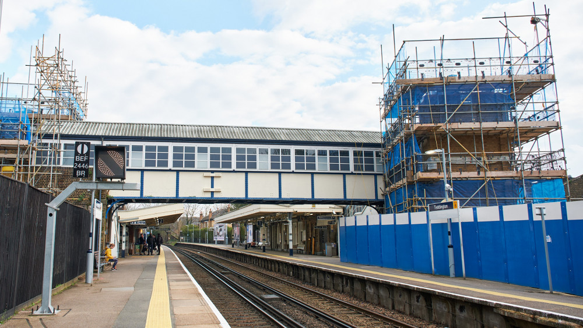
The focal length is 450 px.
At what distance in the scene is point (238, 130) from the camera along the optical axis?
27.7 metres

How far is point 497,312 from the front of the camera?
7.98 m

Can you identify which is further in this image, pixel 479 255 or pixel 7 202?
pixel 479 255

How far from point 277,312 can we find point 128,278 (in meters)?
8.23

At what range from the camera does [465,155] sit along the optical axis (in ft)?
75.9

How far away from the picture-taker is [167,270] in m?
21.2

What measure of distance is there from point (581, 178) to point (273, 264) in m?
29.4

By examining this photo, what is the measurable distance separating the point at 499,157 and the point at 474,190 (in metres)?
2.62

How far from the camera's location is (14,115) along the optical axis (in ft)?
93.7

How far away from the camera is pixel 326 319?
33.0ft

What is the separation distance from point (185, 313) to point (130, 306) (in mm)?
1533

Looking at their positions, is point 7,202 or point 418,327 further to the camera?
point 418,327

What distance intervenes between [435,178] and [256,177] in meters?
9.70

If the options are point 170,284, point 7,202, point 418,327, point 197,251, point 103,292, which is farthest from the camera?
point 197,251

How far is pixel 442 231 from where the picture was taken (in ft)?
47.8

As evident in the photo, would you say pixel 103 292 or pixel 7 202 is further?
pixel 103 292

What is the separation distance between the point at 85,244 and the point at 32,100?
32.0ft

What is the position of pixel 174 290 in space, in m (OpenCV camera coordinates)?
(-3.41, 3.69, 13.19)

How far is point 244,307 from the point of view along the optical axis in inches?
461

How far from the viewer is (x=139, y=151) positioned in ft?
80.6

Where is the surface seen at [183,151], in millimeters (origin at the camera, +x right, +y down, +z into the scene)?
(-6009, -713, 25094)

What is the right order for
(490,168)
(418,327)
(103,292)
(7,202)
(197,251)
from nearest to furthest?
(7,202)
(418,327)
(103,292)
(490,168)
(197,251)

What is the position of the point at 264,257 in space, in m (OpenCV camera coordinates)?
(-1.48, 5.14, 24.73)
